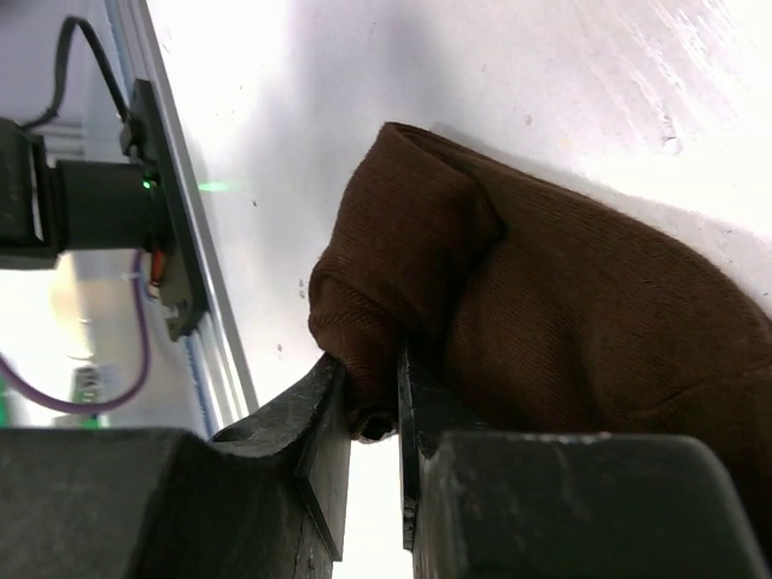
### How long is a straight line from the fingertips to the dark brown fabric sock (centimetres)? A rough figure will do.
About 6cm straight-line.

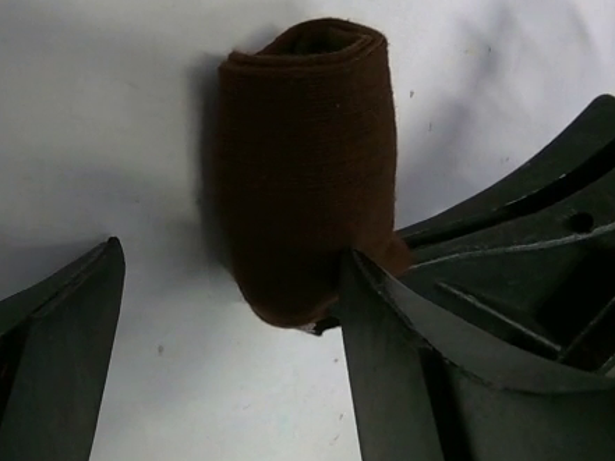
### How long is a straight line from the fingertips to the dark brown fabric sock near column 304, row 146 (centimetres)? A rough figure will do.
About 4cm straight-line.

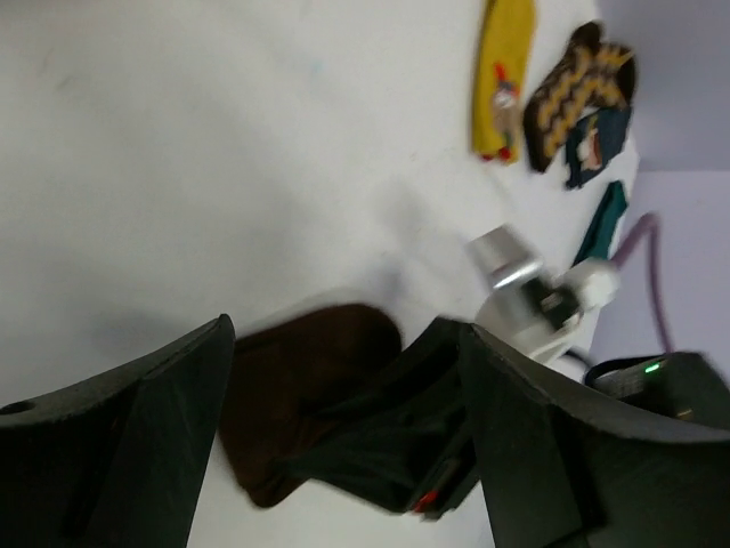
### How long is a straight line from the fingertips to the dark brown fabric sock near column 305, row 364 (centimetres)? A rough figure will do.
About 12cm straight-line.

